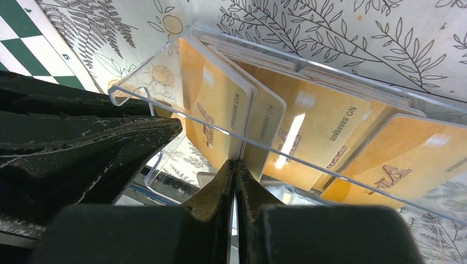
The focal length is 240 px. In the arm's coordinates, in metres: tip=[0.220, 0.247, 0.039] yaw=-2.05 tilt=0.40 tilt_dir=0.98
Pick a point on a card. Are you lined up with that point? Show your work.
Card: at (412, 157)
Spot straight below the gripper: (254, 126)
Gap right in the picture ≈ 0.090 m
Gap up in the picture ≈ 0.024 m (as if seen from straight overhead; perspective puts the point's pixel below the landing spot)
Picture right, in the arm's axes = (cos(yaw), sin(yaw)) = (cos(-2.05), sin(-2.05)) = (-0.461, -0.887)
Picture up, in the arm's axes = (-sin(yaw), cos(yaw)) = (0.887, -0.461)
Move = gap right × picture right + gap up × picture up = 0.090 × (-0.461, -0.887) + 0.024 × (0.887, -0.461) = (-0.020, -0.091) m
Target = tip + move = (0.220, 0.247) + (-0.020, -0.091) = (0.200, 0.156) m
Distance to move = √((-0.020)² + (-0.091)²) = 0.093 m
Lined up (within 0.02 m)? 0.093 ≥ 0.02, so no
